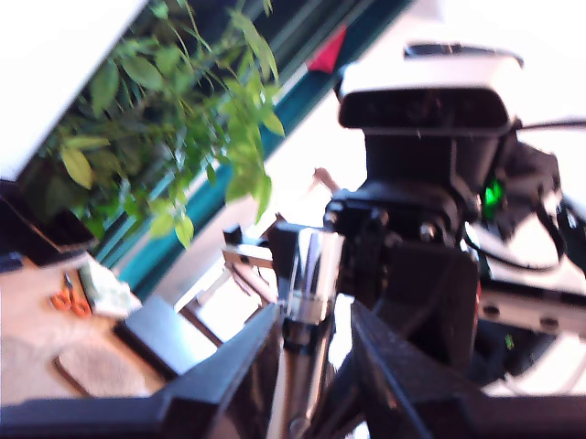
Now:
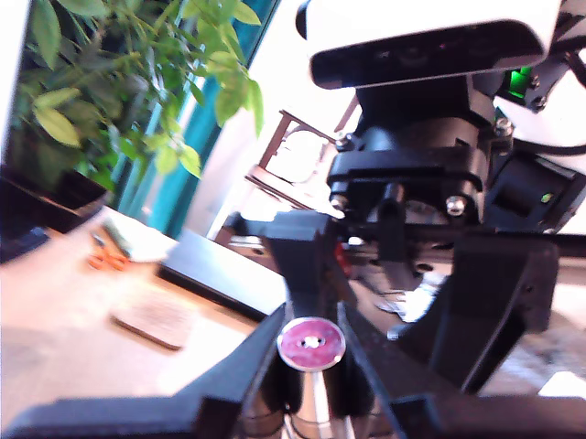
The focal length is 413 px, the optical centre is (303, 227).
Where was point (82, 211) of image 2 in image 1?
[64, 249]
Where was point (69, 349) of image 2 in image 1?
[1, 380]
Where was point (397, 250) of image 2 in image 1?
moved
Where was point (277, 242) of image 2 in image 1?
moved
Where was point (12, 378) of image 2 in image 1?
out of view
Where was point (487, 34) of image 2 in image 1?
moved
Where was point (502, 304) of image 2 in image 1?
moved
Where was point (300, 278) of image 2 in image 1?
moved
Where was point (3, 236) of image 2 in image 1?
out of view
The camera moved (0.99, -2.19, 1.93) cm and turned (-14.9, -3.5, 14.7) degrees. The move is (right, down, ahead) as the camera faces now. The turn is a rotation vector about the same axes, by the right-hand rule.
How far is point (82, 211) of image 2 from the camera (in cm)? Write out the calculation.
In image 1: (64, 249)
Lens distortion: small
With the camera's turn undone = (64, 249) rotated by (14.9, 3.5, -14.7) degrees = (95, 198)
Disparity in x = 95 - 82 = 13 px
Pixels from centre = 95 - 303 = -208 px
Depth = (focal length * move right - pixels from centre * move ahead) / disparity = (413 * 0.99 - (-208) * 1.93) / 13 = (408.87 - (-401.44)) / 13 = 810.31 / 13 = 62.3 cm
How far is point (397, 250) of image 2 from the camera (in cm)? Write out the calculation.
In image 1: it moved, so can't triangulate
Depth: about 17.0 cm
